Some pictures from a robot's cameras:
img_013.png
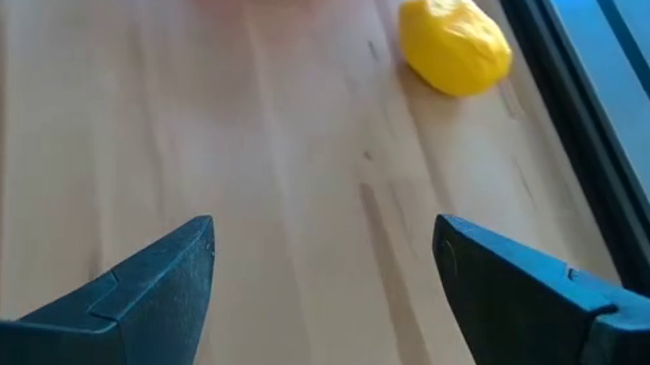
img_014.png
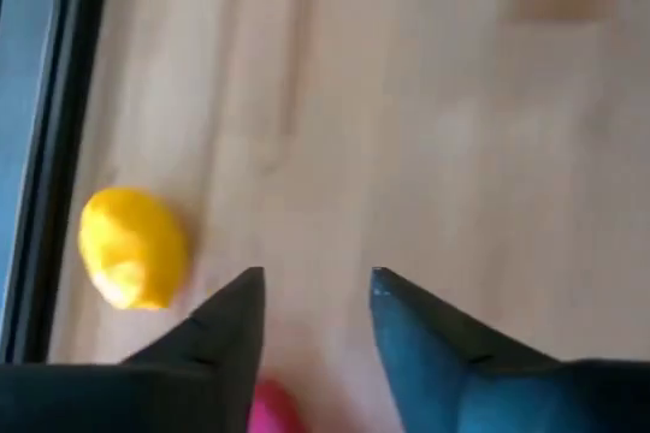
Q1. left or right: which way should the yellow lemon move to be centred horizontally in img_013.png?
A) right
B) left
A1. B

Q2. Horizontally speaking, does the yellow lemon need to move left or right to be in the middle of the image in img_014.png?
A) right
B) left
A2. A

